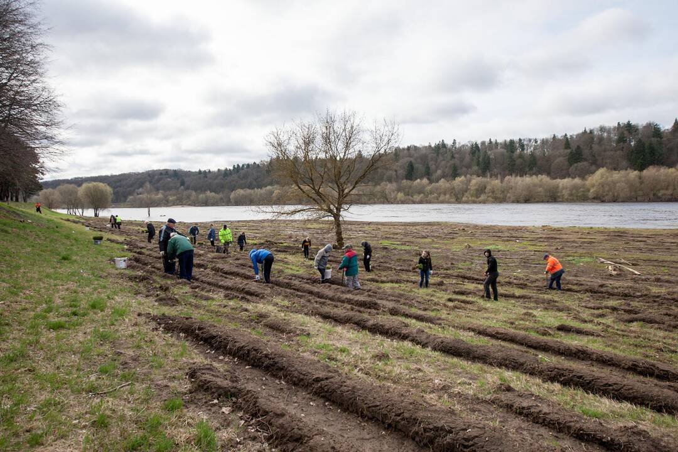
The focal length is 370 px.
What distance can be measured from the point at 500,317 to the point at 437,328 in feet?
8.18

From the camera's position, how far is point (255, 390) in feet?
18.2

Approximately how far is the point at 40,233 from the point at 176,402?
18.1 metres

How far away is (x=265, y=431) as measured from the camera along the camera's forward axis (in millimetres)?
4613

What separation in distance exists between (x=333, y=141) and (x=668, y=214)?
6055 cm

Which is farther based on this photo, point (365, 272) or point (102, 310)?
point (365, 272)

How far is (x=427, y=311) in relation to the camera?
1081 centimetres

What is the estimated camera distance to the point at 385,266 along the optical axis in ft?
65.2

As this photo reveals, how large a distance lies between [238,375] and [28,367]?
9.82ft

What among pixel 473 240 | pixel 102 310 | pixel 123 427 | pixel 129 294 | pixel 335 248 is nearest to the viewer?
pixel 123 427

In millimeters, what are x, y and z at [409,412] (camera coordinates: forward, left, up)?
(4969, -942, -2492)

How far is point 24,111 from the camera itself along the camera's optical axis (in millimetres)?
16516

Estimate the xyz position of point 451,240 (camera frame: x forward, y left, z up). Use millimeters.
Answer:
(35250, -10665, -1396)

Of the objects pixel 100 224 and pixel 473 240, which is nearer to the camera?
pixel 473 240

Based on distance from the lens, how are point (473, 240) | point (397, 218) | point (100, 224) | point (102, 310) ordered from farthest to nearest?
point (397, 218), point (100, 224), point (473, 240), point (102, 310)

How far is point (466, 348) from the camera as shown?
7617mm

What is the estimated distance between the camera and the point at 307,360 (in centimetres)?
654

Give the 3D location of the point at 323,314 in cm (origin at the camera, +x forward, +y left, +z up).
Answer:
(1006, 42, -238)

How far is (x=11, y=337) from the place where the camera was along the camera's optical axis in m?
6.32

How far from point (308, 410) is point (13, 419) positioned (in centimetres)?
345

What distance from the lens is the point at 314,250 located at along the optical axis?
26156mm

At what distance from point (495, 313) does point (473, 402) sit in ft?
19.7

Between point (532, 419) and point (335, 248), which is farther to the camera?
point (335, 248)
